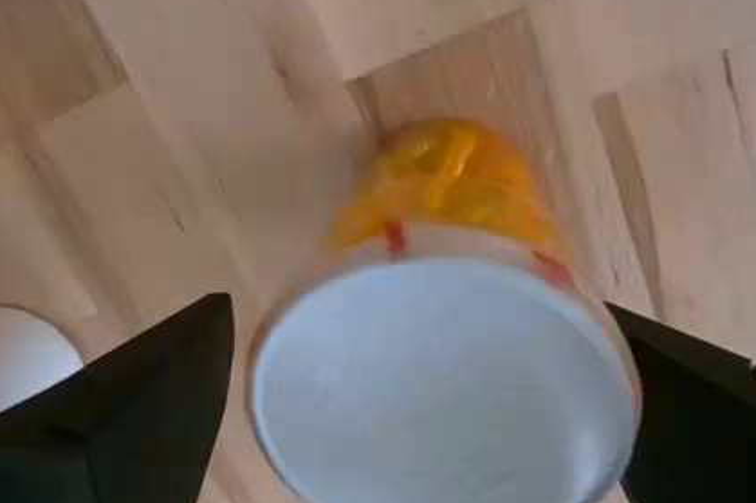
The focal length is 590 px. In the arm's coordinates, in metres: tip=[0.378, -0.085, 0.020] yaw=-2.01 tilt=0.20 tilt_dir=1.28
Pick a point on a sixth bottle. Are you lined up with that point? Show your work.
Sixth bottle: at (442, 377)
Going straight down, the gripper lands at: (409, 316)
Offset right in the picture ~ 0.008 m
Offset up in the picture ~ 0.017 m (as if seen from straight overhead; perspective puts the point's pixel below the landing spot)
Picture right, in the arm's axes = (cos(yaw), sin(yaw)) = (cos(-2.01), sin(-2.01)) = (-0.425, -0.905)
Picture up, in the arm's axes = (-sin(yaw), cos(yaw)) = (0.905, -0.425)
Move = offset right * picture right + offset up * picture up = 0.008 * (-0.425, -0.905) + 0.017 * (0.905, -0.425) = (0.012, -0.014) m
Target = tip + move = (0.378, -0.085) + (0.012, -0.014) = (0.390, -0.099) m
Distance to move = sqrt(0.012**2 + (-0.014)**2) = 0.018 m
Lined up (within 0.02 m)? 0.018 < 0.02, so yes
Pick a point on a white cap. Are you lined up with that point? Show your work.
White cap: at (280, 377)
Going straight down, the gripper lands at: (409, 316)
Offset right in the picture ~ -0.010 m
Offset up in the picture ~ 0.015 m (as if seen from straight overhead; perspective puts the point's pixel below the landing spot)
Picture right, in the arm's axes = (cos(yaw), sin(yaw)) = (cos(-2.01), sin(-2.01)) = (-0.425, -0.905)
Picture up, in the arm's axes = (-sin(yaw), cos(yaw)) = (0.905, -0.425)
Move = offset right * picture right + offset up * picture up = -0.010 * (-0.425, -0.905) + 0.015 * (0.905, -0.425) = (0.018, 0.003) m
Target = tip + move = (0.378, -0.085) + (0.018, 0.003) = (0.396, -0.082) m
Distance to move = sqrt(0.018**2 + 0.003**2) = 0.018 m
Lined up (within 0.02 m)? 0.018 < 0.02, so yes
